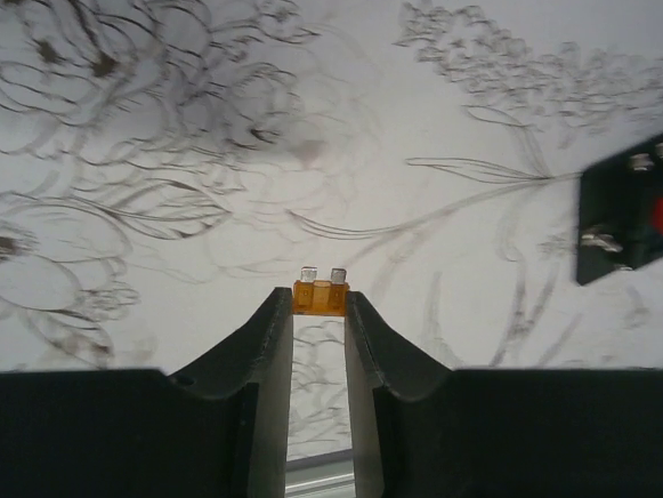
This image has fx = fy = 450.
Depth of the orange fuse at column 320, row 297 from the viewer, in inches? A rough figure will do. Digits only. 6
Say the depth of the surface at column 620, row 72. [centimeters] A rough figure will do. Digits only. 20
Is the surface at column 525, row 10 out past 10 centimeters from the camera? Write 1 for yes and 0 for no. 1
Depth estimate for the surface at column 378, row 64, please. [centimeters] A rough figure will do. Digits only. 17
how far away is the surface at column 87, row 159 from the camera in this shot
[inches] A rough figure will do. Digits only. 6
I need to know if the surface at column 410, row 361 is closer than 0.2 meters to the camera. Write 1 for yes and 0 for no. 1
